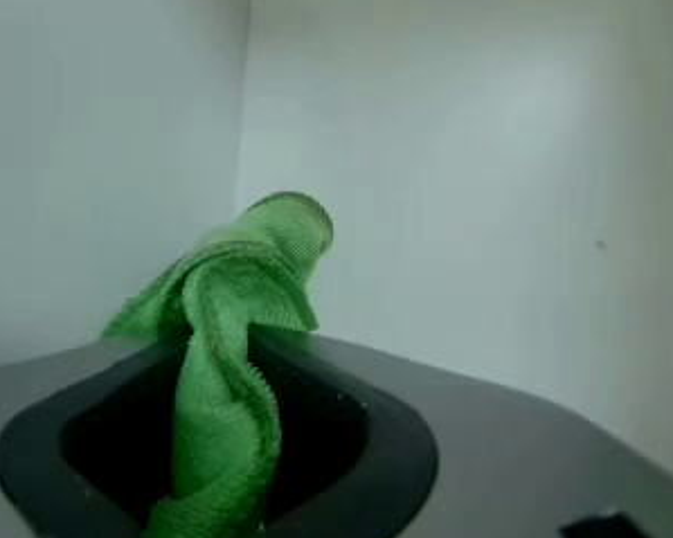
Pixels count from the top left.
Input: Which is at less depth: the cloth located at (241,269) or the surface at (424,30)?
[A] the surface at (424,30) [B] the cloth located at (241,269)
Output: [B]
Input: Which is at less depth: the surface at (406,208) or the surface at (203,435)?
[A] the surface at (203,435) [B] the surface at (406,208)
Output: [A]
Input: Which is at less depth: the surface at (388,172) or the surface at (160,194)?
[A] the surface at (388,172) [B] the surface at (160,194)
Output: [B]
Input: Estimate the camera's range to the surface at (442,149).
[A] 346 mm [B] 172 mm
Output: [B]
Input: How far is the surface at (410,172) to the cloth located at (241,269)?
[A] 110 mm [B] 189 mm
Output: [A]
